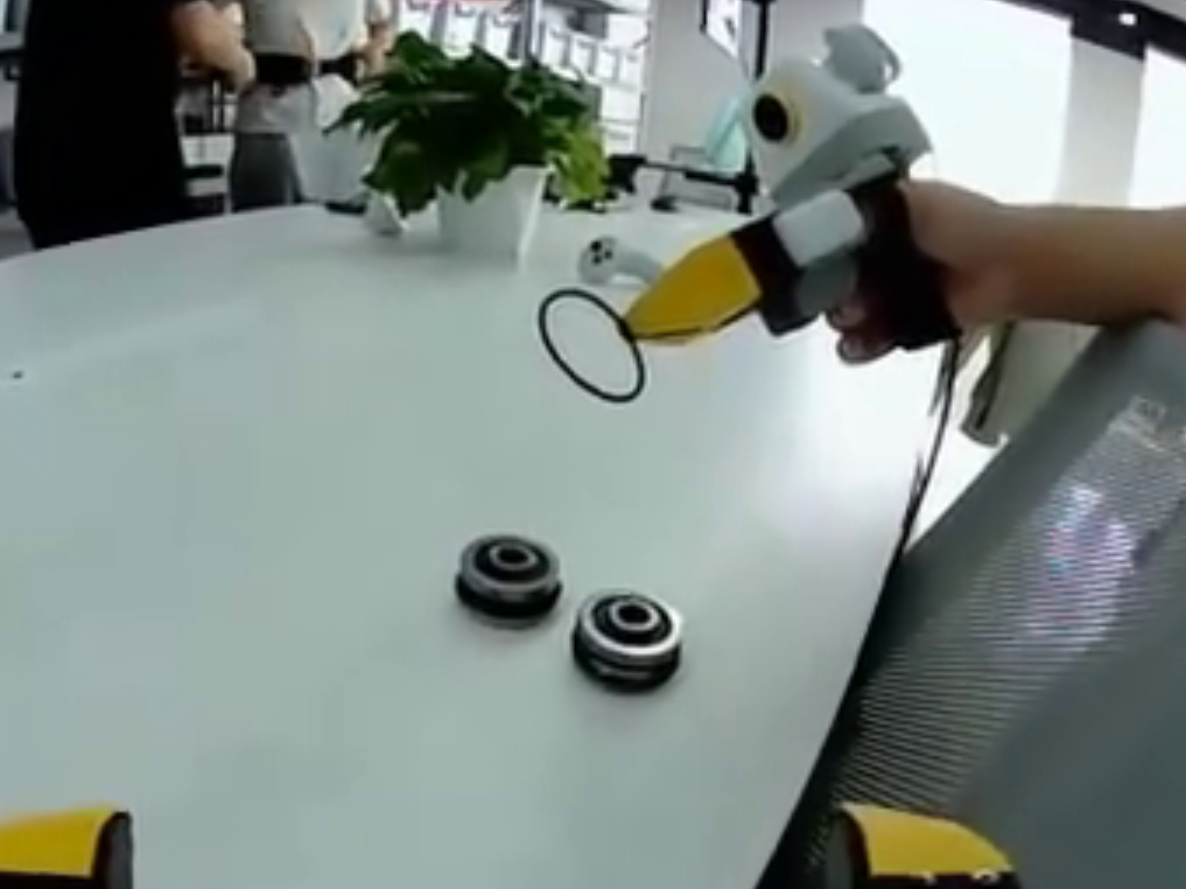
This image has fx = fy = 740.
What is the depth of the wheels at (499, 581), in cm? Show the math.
True span ~ 4.2 cm
Edge pixels: (456, 581), (561, 581)
Span in pixels = 561 - 456 = 105 px
Distance = focal length * true span / span in pixels = 740 * 4.2 / 105 = 29.6 cm
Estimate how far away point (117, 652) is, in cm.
25.3
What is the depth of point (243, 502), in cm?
36.0
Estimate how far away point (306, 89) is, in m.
1.458
